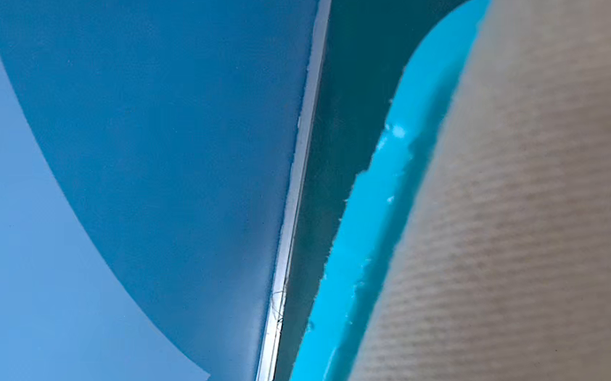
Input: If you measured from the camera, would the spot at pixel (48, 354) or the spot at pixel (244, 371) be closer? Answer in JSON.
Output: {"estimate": "spot at pixel (48, 354)"}
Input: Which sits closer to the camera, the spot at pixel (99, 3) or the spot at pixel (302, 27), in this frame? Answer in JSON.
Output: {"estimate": "spot at pixel (99, 3)"}
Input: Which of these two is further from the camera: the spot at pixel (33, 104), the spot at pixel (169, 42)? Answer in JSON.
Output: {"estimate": "spot at pixel (169, 42)"}
